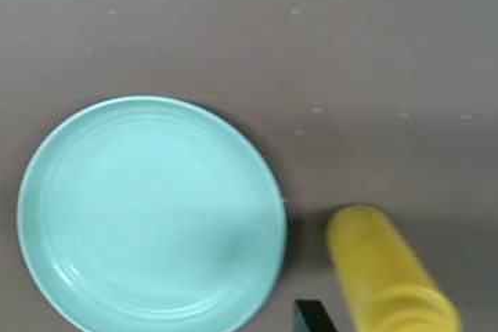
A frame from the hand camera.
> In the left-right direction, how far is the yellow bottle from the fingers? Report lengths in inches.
right by 4.6 in
